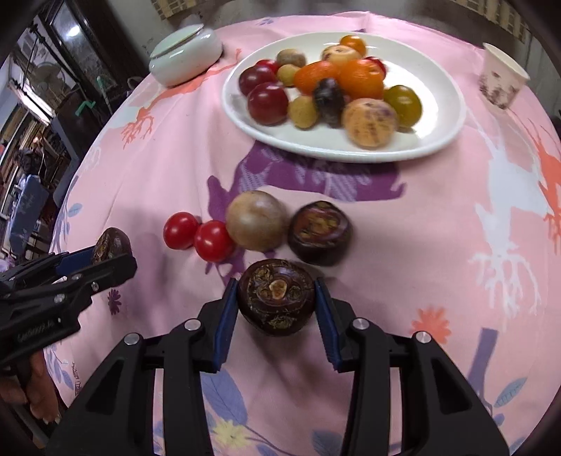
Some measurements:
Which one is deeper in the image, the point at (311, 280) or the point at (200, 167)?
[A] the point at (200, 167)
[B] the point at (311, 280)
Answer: [A]
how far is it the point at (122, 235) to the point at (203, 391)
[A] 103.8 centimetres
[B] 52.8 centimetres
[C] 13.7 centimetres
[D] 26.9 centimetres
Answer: [C]
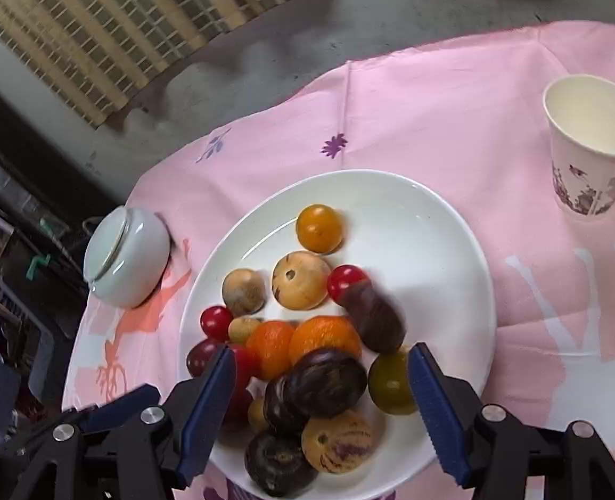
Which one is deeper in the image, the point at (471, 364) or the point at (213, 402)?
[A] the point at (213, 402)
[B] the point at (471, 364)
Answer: [B]
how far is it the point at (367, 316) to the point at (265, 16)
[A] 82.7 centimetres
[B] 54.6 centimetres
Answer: [A]
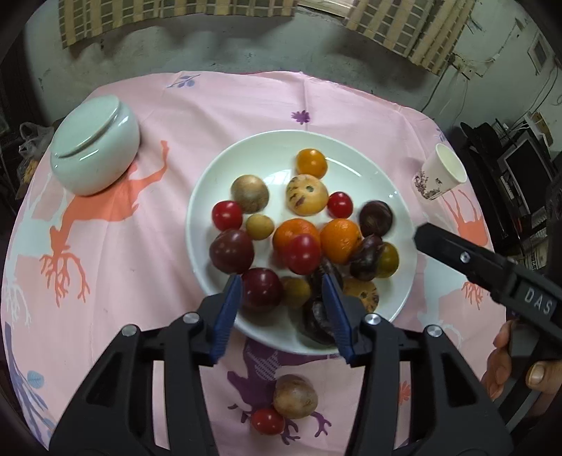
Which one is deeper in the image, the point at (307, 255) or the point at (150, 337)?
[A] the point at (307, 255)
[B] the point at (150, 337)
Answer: [A]
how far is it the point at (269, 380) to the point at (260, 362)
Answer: 2.1 centimetres
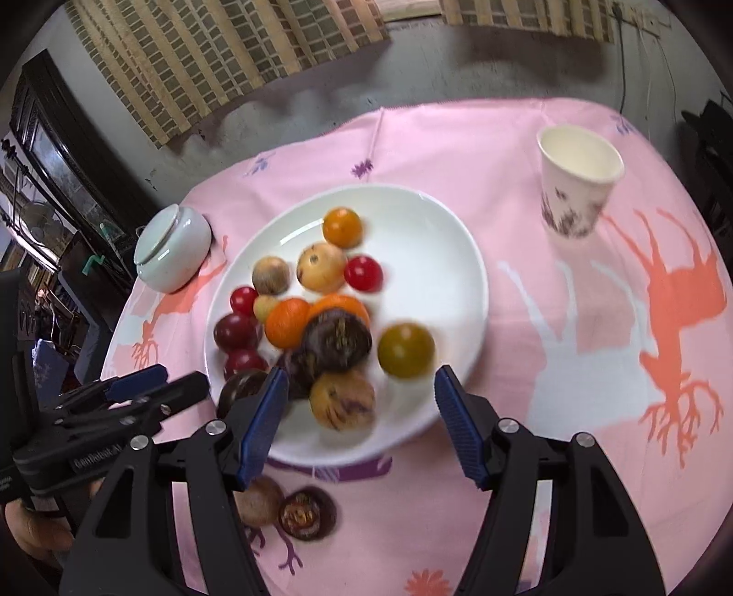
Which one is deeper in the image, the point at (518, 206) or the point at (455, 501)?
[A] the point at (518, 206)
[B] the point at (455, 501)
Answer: [A]
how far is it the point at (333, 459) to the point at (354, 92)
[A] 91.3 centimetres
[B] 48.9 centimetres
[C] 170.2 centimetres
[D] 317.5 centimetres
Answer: [A]
